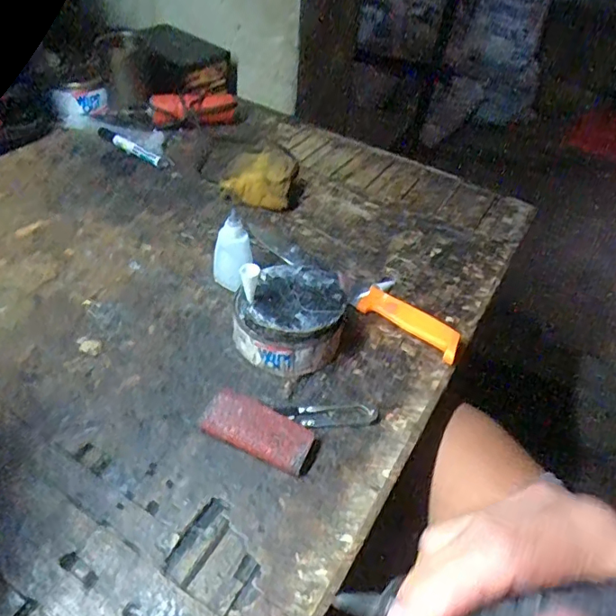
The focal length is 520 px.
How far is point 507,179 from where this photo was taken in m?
0.720

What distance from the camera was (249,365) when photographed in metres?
0.484

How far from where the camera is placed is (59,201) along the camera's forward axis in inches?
26.01

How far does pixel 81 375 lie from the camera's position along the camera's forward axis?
18.34 inches

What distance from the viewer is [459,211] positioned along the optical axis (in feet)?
2.364

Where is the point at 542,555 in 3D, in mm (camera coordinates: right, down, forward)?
(71, 75, 157)

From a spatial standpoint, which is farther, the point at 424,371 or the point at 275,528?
the point at 424,371

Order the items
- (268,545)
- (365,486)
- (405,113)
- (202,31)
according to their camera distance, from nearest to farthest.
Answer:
(268,545)
(365,486)
(405,113)
(202,31)

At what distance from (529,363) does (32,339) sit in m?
0.485

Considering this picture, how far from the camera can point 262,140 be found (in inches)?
31.84

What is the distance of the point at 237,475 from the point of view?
1.338 ft

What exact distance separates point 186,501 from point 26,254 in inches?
14.17

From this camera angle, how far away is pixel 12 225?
0.623 metres

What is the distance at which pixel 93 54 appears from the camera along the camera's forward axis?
801 millimetres

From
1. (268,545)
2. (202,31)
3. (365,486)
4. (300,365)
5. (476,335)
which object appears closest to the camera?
(268,545)

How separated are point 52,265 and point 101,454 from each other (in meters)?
0.255

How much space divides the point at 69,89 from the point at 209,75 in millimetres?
219

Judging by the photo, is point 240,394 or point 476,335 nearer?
point 240,394

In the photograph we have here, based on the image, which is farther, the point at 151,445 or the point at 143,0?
the point at 143,0

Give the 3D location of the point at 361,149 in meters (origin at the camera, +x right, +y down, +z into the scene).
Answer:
(0.087, -0.257, 0.838)

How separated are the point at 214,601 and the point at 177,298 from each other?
29.9 centimetres

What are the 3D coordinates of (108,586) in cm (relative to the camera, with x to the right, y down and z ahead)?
(-13.3, 18.6, 34.4)

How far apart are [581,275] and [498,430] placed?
6.50 inches
